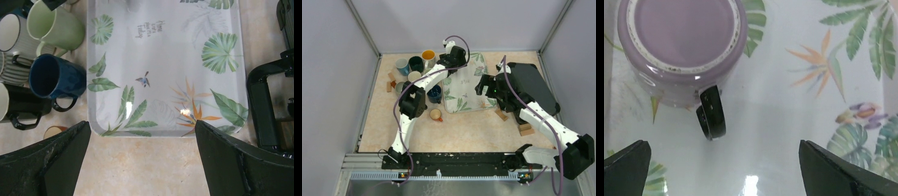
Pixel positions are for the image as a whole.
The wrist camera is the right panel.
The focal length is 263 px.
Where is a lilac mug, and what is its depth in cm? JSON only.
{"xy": [680, 28], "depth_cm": 16.4}
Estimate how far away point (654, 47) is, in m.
0.160
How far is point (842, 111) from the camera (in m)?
0.276
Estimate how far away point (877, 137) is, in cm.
28.3
